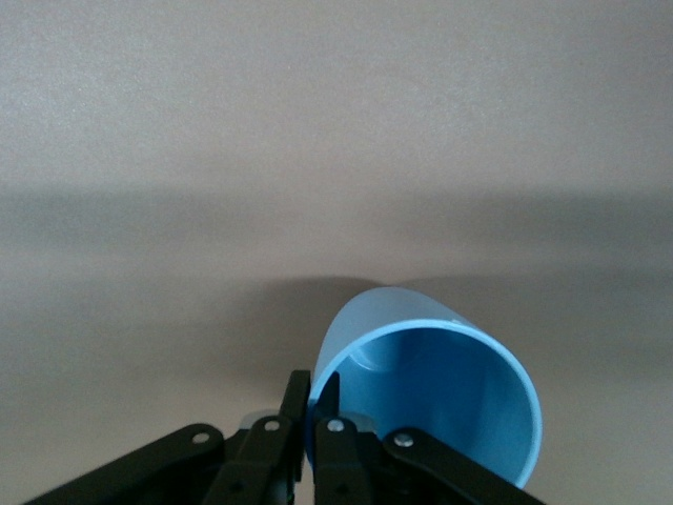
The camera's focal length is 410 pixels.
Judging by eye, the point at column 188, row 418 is 251 millimeters from the camera.
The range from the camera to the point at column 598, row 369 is 255 millimeters.
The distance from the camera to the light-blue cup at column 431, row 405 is 202 millimeters.
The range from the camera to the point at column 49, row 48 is 194 millimeters.
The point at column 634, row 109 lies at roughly 214 millimeters from the camera.
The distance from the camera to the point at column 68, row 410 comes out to 246 millimeters.
